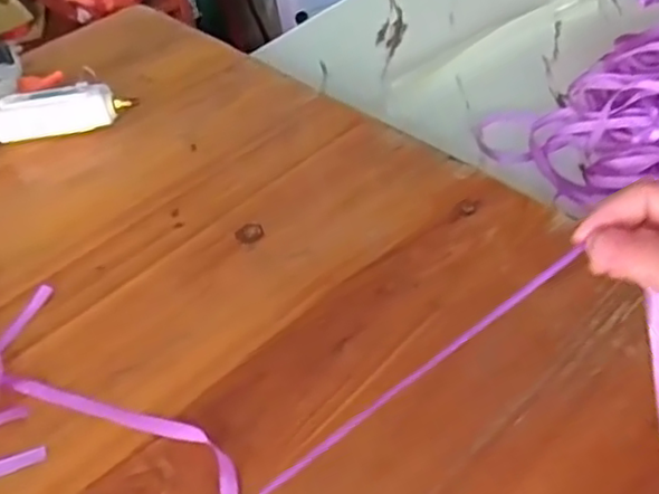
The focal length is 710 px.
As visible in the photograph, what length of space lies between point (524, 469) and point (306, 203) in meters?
0.276

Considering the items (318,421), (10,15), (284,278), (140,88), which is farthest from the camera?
(10,15)

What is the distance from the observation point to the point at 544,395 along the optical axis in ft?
1.437

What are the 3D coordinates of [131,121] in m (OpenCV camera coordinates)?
(-0.195, -0.125, 0.724)

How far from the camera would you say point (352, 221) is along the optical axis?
1.842 feet

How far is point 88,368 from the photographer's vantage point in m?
0.501

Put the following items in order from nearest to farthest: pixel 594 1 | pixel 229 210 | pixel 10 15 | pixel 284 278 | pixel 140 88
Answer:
1. pixel 284 278
2. pixel 229 210
3. pixel 140 88
4. pixel 594 1
5. pixel 10 15

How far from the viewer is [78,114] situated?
688 millimetres

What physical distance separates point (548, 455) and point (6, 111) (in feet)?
1.851

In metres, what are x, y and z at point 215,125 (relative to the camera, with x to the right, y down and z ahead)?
(-0.109, -0.116, 0.695)

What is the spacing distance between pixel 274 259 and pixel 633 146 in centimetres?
34.2

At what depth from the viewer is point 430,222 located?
1.820 feet

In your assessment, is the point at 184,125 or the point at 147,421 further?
the point at 184,125

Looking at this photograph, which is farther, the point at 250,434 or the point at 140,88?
the point at 140,88

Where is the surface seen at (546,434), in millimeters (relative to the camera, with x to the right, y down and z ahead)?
(132, 114, 423)

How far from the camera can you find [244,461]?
16.93 inches

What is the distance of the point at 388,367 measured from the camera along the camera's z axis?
0.458m

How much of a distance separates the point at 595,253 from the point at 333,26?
2.100 feet

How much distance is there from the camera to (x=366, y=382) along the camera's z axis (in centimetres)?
45.2

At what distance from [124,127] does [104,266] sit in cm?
20.0

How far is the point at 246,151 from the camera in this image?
2.156 feet

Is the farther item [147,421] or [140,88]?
[140,88]

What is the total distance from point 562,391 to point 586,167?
0.921ft
